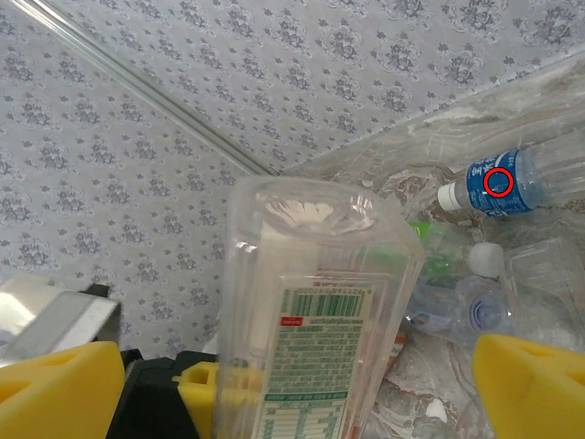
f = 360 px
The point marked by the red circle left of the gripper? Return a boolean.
False
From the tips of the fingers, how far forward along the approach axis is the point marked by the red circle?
Along the tool axis, the point marked by the red circle sits beyond the tool tip by 25.1 cm.
